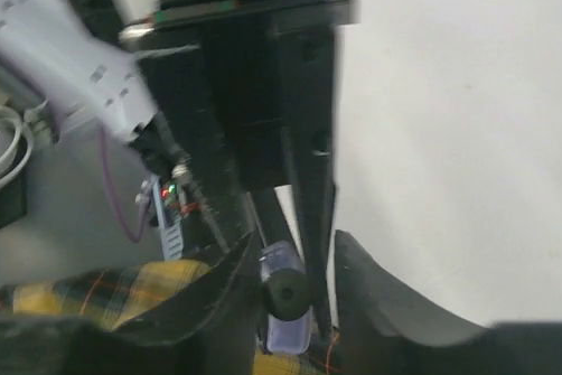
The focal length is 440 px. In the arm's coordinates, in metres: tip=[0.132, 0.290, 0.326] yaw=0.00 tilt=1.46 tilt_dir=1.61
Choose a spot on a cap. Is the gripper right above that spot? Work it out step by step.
Cap: pixel (284, 296)
Spot straight below the gripper: (309, 257)
Gap right in the picture ~ -0.006 m
Gap up in the picture ~ -0.016 m
Picture right, in the arm's axes = (cos(yaw), sin(yaw)) = (cos(0.00), sin(0.00)) = (1.000, 0.000)
Picture up, in the arm's axes = (-sin(yaw), cos(yaw)) = (0.000, 1.000)
Move = gap right * picture right + gap up * picture up = -0.006 * (1.000, 0.000) + (-0.016) * (0.000, 1.000) = (-0.006, -0.016) m
Target = tip + move = (0.132, 0.290) + (-0.006, -0.016) = (0.126, 0.274) m
Length of the move = sqrt((-0.006)**2 + (-0.016)**2) = 0.017 m
Lined up (within 0.02 m)? 0.017 < 0.02, so yes
